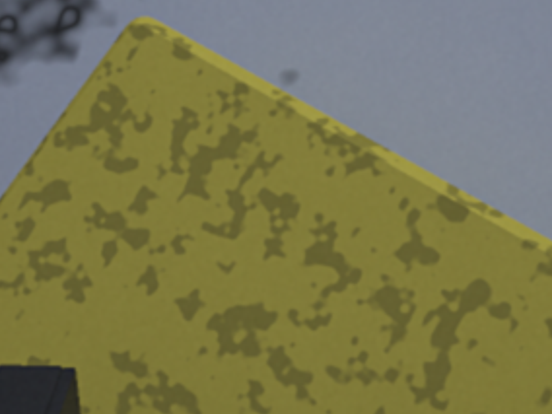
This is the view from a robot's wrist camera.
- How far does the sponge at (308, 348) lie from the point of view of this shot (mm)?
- It's 132 millimeters away.
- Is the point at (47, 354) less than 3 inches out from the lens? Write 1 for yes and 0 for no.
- 0
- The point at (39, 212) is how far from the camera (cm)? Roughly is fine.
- The depth is 15 centimeters.
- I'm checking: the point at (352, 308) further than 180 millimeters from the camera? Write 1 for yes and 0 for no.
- 0
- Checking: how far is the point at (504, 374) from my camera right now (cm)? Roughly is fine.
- 13 centimeters, roughly.
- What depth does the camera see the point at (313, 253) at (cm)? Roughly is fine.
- The depth is 14 centimeters.
